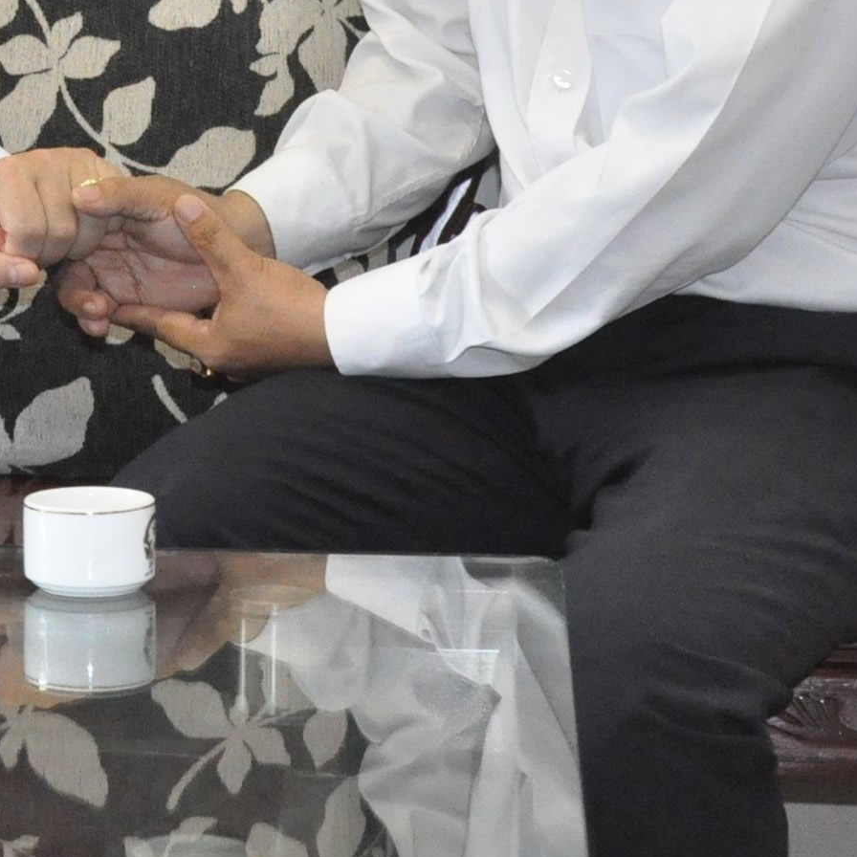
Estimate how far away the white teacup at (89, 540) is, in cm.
261.2
